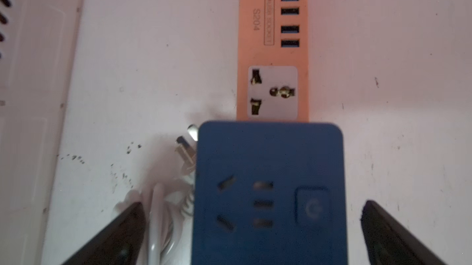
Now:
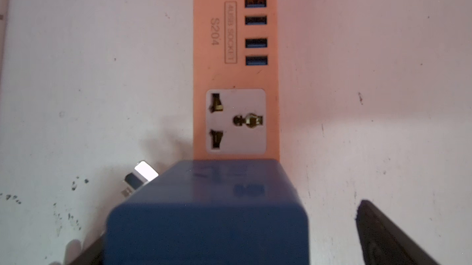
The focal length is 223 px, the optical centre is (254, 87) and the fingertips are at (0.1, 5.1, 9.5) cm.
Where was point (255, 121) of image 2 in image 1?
[288, 92]
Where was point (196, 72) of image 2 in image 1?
[240, 52]
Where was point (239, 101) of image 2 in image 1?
[275, 75]
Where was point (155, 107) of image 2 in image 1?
[199, 86]
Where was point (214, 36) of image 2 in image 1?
[255, 23]
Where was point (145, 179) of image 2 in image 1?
[192, 141]
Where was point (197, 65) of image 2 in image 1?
[243, 44]
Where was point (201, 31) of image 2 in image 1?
[245, 19]
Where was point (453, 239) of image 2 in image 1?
[461, 211]
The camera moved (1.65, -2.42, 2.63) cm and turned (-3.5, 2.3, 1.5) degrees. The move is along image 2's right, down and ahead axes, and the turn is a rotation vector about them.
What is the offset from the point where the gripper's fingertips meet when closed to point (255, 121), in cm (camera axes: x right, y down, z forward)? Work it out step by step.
Match in image 1: (288, 92)
Lens distortion: small
Corrected for the turn = (288, 92) rotated by (3.5, -2.3, -1.5) degrees = (279, 78)
Shift in y = 78 - 121 = -43 px
Pixels from centre = 78 - 87 = -9 px
Depth = (focal length * move down - pixels from centre * move ahead) / shift = (223 * (-2.42) - (-9) * 2.63) / (-43) = (-539.66 - (-23.67)) / (-43) = -515.99 / (-43) = 12.0 cm
Right of the camera = (x - centre x) * depth / focal length = (255 - 254) * 12.0 / 223 = 0.1 cm
Down from the camera = (y - centre y) * depth / focal length = (121 - 87) * 12.0 / 223 = 1.8 cm
From the fingertips = (right, down, depth) - fingertips = (0.1, 1.8, 12.0) - (0.1, 5.1, 9.5) = (0.0, -3.3, 2.5) cm
Would closing now pinch that exact spot? no
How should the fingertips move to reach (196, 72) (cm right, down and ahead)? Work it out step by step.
Match in image 1: (240, 52)
Lens distortion: small
Corrected for the turn = (240, 52) rotated by (3.5, -2.3, -1.5) degrees = (230, 38)
Shift in x = 230 - 196 = 34 px
Pixels from centre = 230 - 254 = -24 px
Depth = (focal length * move right - pixels from centre * move ahead) / shift = (223 * 1.65 - (-24) * 2.63) / 34 = (367.95 - (-63.12)) / 34 = 431.07 / 34 = 12.7 cm
Right of the camera = (x - centre x) * depth / focal length = (196 - 254) * 12.7 / 223 = -3.3 cm
Down from the camera = (y - centre y) * depth / focal length = (72 - 87) * 12.7 / 223 = -0.9 cm
From the fingertips = (right, down, depth) - fingertips = (-3.3, -0.9, 12.7) - (0.1, 5.1, 9.5) = (-3.4, -6.0, 3.2) cm
Would closing now pinch that exact spot? no
